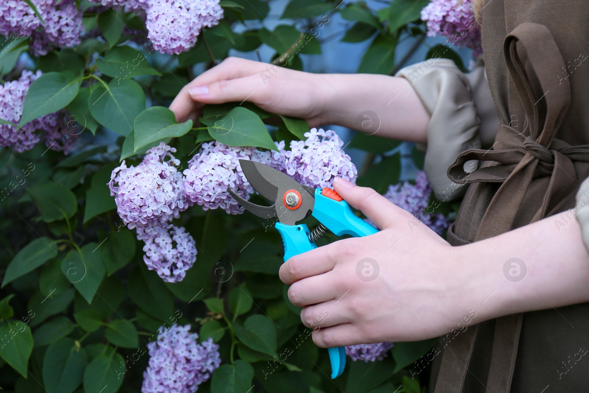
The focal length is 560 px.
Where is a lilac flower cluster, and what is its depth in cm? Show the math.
Position in the image: (291, 162)
Opposite edges: (185, 181), (346, 154)
Apparent size = √((346 - 185)² + (181 - 154)²) = 163 px
Actual size ≈ 14.7 cm
Depth = focal length × actual size / apparent size = 560 × 14.7 / 163 = 50.5 cm
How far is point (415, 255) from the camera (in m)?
0.405
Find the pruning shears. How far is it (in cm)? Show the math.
Position in the image: (297, 211)
Opposite edges: (254, 161), (344, 366)
Apparent size = √((344 - 254)² + (366 - 161)²) = 224 px
Actual size ≈ 18.9 cm
Depth = focal length × actual size / apparent size = 560 × 18.9 / 224 = 47.2 cm
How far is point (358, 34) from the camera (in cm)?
76.8
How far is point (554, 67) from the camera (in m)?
0.410
